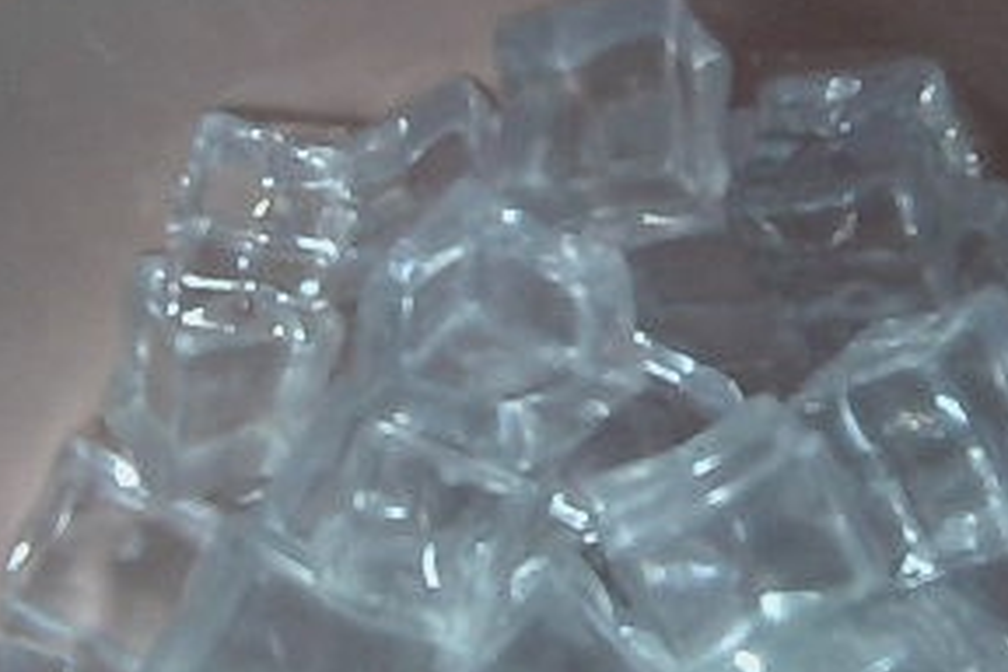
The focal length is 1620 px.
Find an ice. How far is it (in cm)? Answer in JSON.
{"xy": [614, 78], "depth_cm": 18.0}
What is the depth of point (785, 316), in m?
0.178
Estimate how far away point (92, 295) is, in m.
0.189
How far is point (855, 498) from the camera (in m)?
0.174
